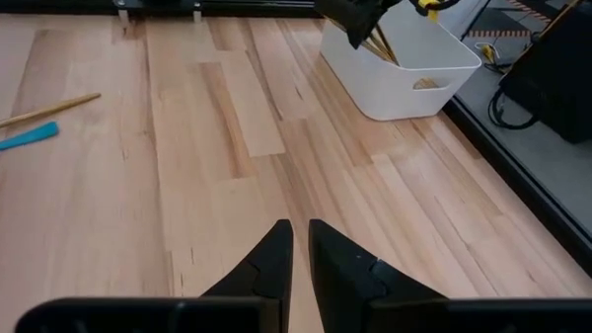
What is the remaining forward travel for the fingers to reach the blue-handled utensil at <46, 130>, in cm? approx. 21.7 centimeters
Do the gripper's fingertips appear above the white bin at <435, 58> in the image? no
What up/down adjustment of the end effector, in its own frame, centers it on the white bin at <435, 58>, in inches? up: 2.1 inches
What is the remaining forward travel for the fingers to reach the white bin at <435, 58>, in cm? approx. 34.6 centimeters
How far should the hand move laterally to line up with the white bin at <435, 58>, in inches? right: 7.8 inches
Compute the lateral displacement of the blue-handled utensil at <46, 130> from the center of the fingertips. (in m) left: 0.238 meters
